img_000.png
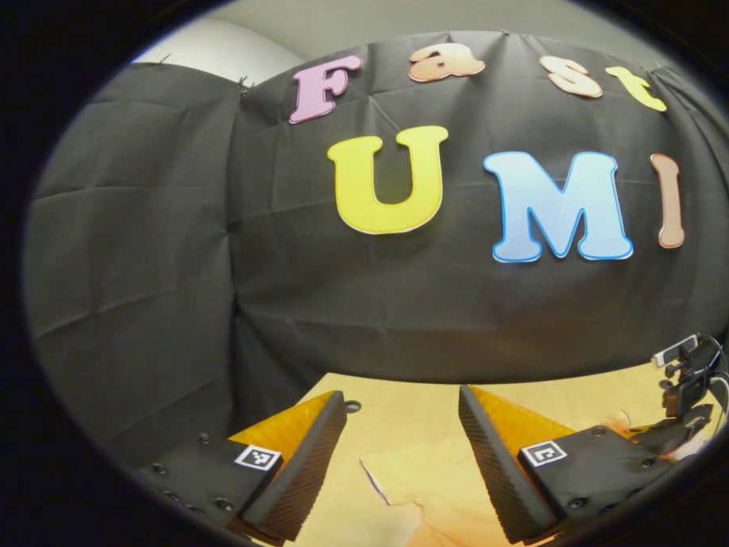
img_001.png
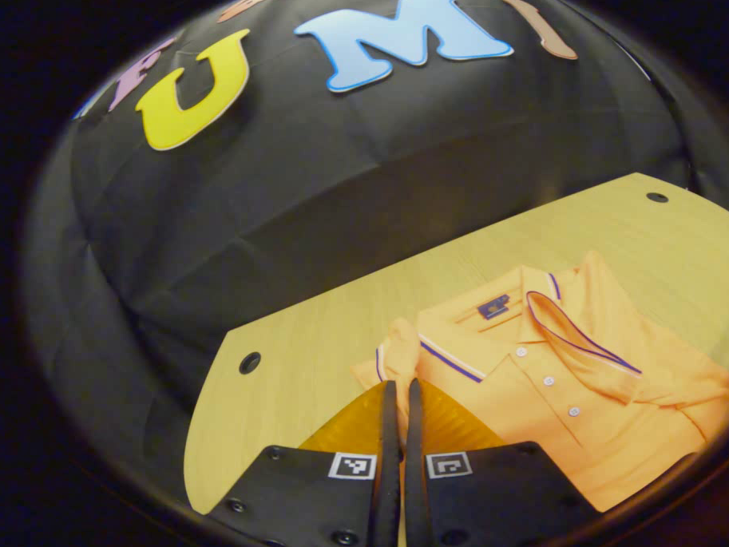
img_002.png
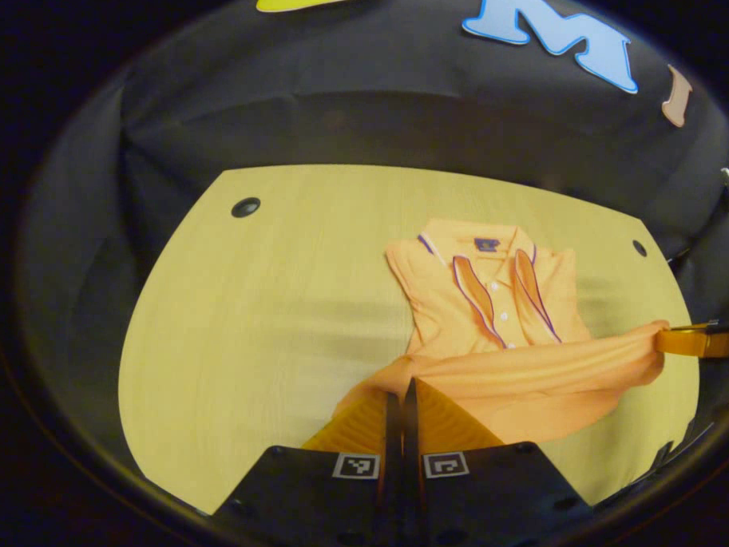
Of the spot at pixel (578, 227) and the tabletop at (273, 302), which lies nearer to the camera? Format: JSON {"estimate": "tabletop at (273, 302)"}
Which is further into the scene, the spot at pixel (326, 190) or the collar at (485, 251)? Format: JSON {"estimate": "spot at pixel (326, 190)"}
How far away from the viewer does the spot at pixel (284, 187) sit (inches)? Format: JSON {"estimate_in": 19.2}
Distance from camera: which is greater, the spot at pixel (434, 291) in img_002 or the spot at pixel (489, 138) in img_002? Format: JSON {"estimate": "spot at pixel (489, 138) in img_002"}
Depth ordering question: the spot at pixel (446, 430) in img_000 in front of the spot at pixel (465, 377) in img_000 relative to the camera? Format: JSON {"estimate": true}
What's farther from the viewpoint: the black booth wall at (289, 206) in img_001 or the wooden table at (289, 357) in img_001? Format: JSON {"estimate": "black booth wall"}
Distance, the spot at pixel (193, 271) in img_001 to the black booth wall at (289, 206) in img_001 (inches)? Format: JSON {"estimate_in": 12.4}
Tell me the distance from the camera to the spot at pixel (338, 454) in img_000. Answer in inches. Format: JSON {"estimate_in": 15.9}
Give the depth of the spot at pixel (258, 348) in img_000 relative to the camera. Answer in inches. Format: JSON {"estimate_in": 35.3}
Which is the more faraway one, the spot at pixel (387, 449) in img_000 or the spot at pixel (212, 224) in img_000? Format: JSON {"estimate": "spot at pixel (212, 224) in img_000"}
